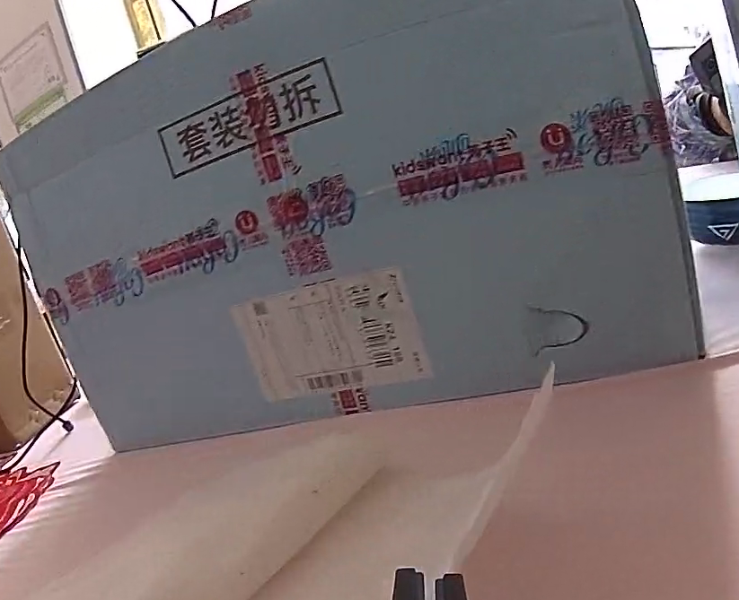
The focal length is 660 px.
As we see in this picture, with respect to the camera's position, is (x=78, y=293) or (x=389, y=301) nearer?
(x=389, y=301)

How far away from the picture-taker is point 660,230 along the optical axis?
344 millimetres

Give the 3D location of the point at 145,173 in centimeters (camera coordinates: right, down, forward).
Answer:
(-15.5, -9.2, 44.5)

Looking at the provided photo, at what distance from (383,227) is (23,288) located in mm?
545

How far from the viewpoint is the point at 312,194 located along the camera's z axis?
41.1 cm

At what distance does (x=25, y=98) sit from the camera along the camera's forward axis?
2018mm

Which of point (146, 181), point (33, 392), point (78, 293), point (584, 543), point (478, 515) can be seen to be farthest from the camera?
point (33, 392)

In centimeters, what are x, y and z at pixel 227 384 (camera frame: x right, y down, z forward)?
(-10.4, 5.9, 48.1)

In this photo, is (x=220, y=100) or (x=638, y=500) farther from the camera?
(x=220, y=100)

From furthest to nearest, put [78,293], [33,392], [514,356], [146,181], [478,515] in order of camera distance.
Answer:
[33,392] > [78,293] > [146,181] > [514,356] > [478,515]

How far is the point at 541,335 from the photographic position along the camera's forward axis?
390 mm

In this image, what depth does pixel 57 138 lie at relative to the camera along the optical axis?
461 millimetres

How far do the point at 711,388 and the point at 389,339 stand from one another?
199mm

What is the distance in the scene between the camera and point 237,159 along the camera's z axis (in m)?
0.420

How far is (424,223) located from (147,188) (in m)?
0.197

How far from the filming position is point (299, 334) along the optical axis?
1.466 feet

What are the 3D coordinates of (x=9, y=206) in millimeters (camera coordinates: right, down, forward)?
(-297, -89, 498)

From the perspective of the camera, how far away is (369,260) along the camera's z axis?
0.413 meters

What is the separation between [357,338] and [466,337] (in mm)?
71

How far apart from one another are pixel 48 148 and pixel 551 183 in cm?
36.3

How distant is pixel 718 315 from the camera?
409mm

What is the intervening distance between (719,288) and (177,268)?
39.0 centimetres

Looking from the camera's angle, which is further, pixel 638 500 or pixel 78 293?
pixel 78 293
